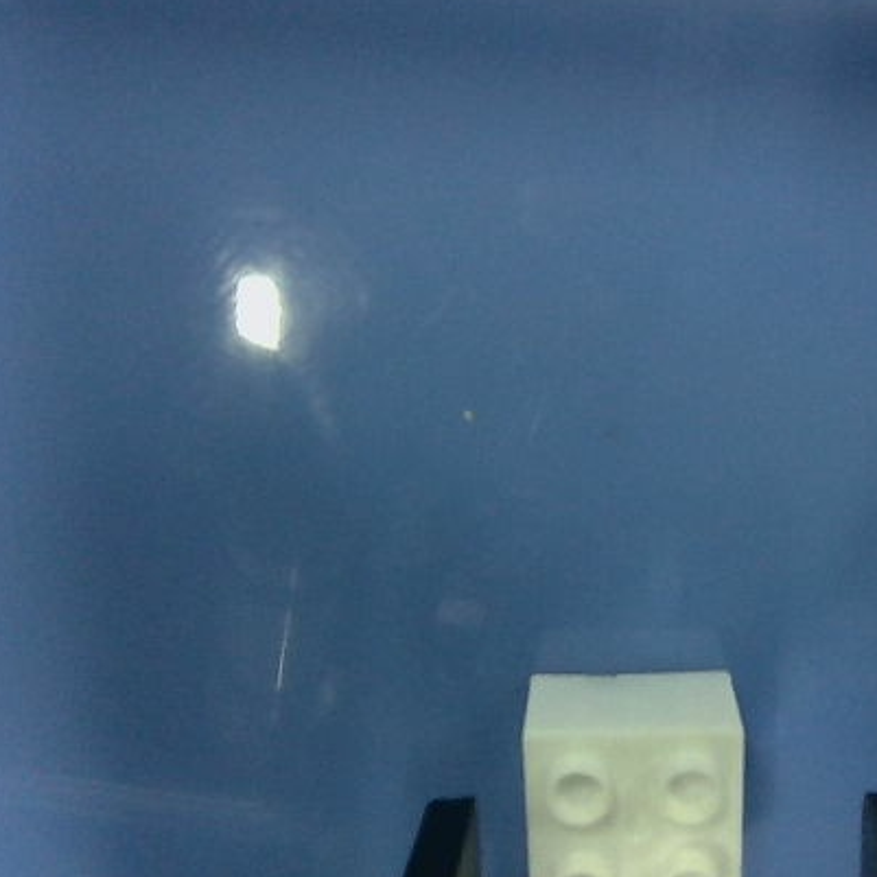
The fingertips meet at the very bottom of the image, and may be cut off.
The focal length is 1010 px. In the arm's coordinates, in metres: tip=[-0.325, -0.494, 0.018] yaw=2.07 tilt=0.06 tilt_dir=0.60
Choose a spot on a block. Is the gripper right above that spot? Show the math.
Block: pixel (630, 799)
Where the gripper would land: (663, 826)
Offset right in the picture ~ -0.005 m
Offset up in the picture ~ 0.005 m
Picture right, in the arm's axes = (cos(yaw), sin(yaw)) = (cos(2.07), sin(2.07)) = (-0.479, 0.878)
Picture up, in the arm's axes = (-sin(yaw), cos(yaw)) = (-0.878, -0.479)
Move = offset right * picture right + offset up * picture up = -0.005 * (-0.479, 0.878) + 0.005 * (-0.878, -0.479) = (-0.002, -0.007) m
New position = tip + move = (-0.325, -0.494) + (-0.002, -0.007) = (-0.327, -0.501) m
Distance to move = sqrt((-0.002)**2 + (-0.007)**2) = 0.007 m
Lined up (within 0.02 m)? 0.007 < 0.02, so yes
